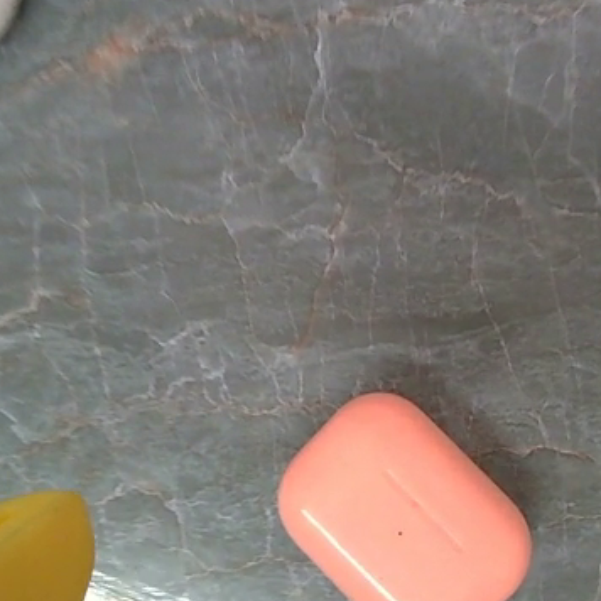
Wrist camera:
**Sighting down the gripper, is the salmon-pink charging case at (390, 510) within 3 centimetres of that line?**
nope

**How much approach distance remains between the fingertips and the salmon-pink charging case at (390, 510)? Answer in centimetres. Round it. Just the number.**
5

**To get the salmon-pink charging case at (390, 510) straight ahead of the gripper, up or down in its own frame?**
down

